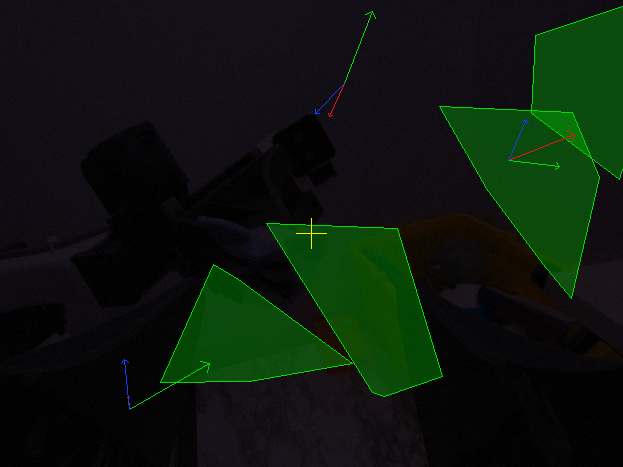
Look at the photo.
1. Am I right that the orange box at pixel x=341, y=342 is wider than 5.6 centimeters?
yes
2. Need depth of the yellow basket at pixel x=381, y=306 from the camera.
approx. 77.9 centimeters
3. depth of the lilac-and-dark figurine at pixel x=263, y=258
approx. 15.2 centimeters
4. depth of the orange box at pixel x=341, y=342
approx. 84.9 centimeters
